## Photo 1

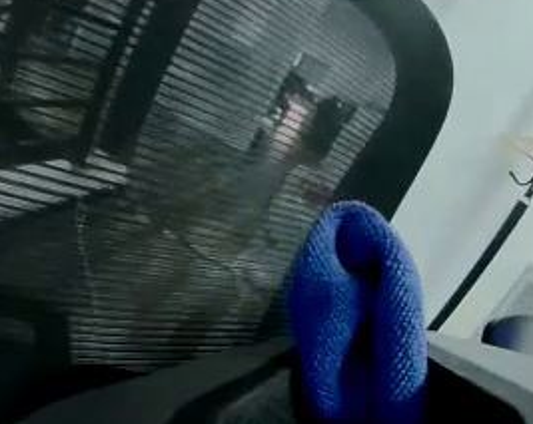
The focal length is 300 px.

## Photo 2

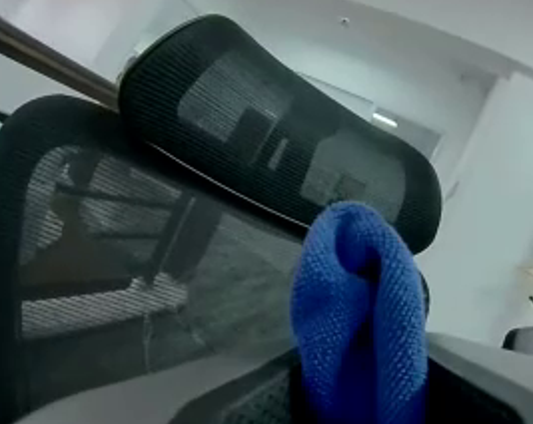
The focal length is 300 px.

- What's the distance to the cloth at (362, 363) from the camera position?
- 7.1cm
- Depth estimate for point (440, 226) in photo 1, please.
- 118.8cm
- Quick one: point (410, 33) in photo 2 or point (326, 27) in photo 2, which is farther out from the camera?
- point (326, 27) in photo 2
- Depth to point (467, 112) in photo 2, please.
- 288.1cm
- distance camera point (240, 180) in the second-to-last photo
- 17.8cm
